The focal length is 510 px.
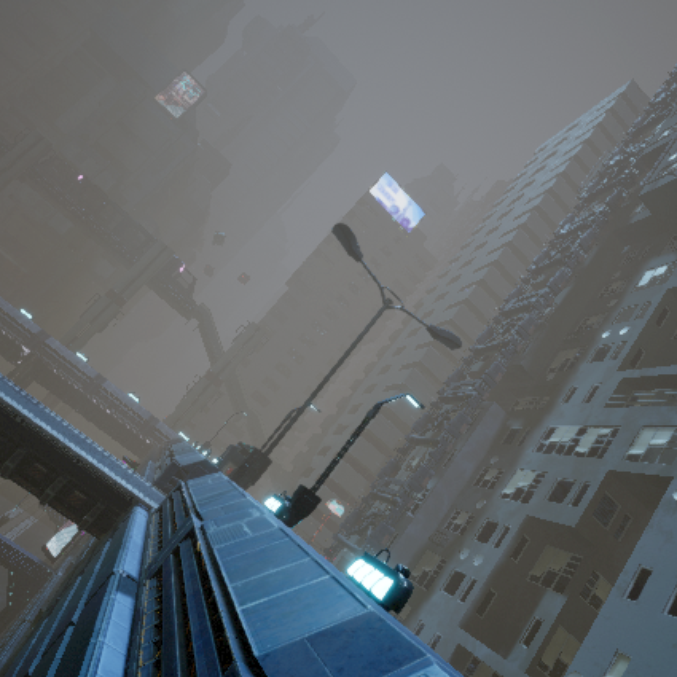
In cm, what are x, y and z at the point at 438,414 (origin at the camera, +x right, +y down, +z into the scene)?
(652, 511, 3225)

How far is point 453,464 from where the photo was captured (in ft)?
94.2

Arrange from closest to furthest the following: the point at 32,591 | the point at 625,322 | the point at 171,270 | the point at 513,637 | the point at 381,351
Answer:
the point at 513,637 < the point at 32,591 < the point at 625,322 < the point at 171,270 < the point at 381,351

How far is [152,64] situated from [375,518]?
78.9 metres

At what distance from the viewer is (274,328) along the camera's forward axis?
262 feet

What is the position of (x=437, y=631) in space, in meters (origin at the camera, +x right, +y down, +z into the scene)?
(4.54, 13.44, 21.55)

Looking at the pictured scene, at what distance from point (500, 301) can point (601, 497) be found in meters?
38.6

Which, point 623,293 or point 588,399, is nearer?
point 588,399

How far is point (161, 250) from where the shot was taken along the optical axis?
61636 mm

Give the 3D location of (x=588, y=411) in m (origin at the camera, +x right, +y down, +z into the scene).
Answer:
(12.66, 3.83, 25.08)

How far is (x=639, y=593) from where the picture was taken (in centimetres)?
1592

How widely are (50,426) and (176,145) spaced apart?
72.1 m

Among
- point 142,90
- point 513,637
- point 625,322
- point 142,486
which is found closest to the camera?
point 142,486

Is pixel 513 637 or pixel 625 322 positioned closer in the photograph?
pixel 513 637

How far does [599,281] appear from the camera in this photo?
3422cm

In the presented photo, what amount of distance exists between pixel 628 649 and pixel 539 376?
1860cm

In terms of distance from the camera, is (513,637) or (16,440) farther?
(513,637)

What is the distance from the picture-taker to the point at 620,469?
20570mm

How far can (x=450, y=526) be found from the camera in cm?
2711

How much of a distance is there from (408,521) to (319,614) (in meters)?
25.6

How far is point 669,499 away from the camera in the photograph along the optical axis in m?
17.7

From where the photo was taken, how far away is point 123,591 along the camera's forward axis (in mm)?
7291

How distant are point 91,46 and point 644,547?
9267 centimetres
